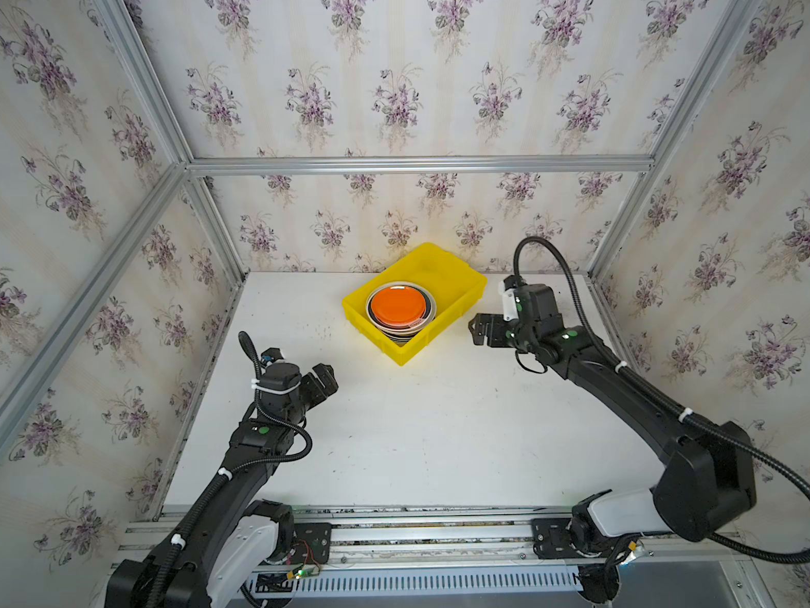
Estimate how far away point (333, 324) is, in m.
1.10
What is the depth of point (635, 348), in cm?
110.1
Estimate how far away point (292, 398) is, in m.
0.65
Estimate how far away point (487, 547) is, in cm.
74.2
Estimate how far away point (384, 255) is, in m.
1.24
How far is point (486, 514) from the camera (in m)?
0.80
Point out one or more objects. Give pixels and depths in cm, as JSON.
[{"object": "aluminium base rail", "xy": [384, 550], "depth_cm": 73.8}]
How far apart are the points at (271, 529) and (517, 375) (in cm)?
67.0
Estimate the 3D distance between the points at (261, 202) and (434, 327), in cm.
63.3
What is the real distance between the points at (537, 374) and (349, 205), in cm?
72.7
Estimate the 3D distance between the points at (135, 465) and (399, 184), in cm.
93.1
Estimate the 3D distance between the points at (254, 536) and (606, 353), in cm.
60.6
